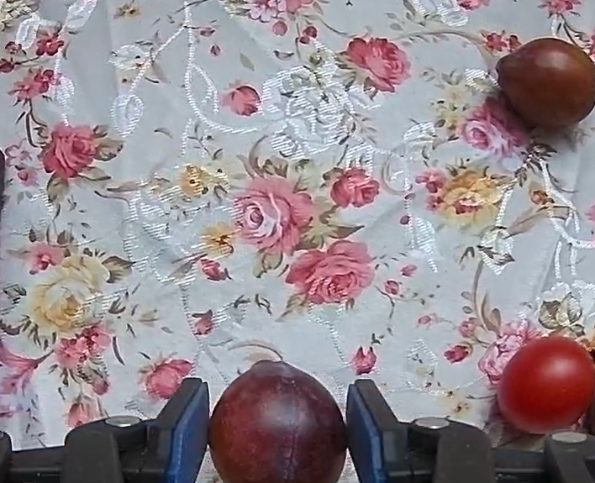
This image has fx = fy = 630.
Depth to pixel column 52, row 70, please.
8.9 in.

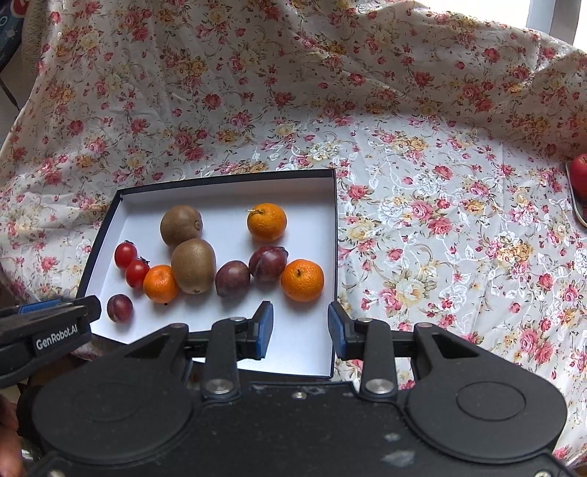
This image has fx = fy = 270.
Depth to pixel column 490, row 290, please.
9.0 in.

